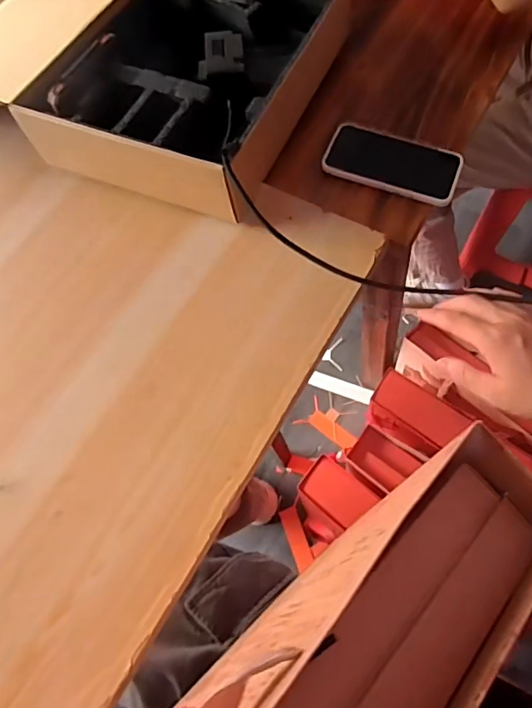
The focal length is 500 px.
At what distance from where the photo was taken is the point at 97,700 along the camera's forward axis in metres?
0.417

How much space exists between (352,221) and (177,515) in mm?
342

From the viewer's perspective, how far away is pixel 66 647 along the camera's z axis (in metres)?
0.436

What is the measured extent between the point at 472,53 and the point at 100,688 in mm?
798

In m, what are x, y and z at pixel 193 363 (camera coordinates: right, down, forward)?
(-0.070, 0.007, 0.515)

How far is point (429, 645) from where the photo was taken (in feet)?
0.811

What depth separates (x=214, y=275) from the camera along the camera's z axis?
54.1 cm

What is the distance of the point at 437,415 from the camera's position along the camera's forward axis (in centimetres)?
85.0

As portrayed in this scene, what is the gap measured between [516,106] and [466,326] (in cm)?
61.2

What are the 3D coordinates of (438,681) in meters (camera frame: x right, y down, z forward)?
(0.081, 0.152, 0.239)

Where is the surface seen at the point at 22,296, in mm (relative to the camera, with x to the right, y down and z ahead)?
(-258, -64, 572)

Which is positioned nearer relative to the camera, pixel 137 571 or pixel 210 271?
pixel 137 571

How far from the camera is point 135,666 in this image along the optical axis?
42.3 cm

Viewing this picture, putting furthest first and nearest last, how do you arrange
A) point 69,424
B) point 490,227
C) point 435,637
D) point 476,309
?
1. point 490,227
2. point 69,424
3. point 476,309
4. point 435,637

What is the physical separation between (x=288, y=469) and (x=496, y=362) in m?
0.826

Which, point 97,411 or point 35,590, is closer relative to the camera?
point 35,590

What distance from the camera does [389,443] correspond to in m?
0.830

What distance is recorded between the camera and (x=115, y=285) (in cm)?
56.0

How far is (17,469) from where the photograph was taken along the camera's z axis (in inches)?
19.65

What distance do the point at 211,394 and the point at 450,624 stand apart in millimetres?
300

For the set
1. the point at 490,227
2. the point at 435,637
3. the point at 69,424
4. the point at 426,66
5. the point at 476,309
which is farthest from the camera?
the point at 490,227

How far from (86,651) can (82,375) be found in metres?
0.236

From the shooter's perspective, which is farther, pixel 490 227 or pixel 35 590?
pixel 490 227
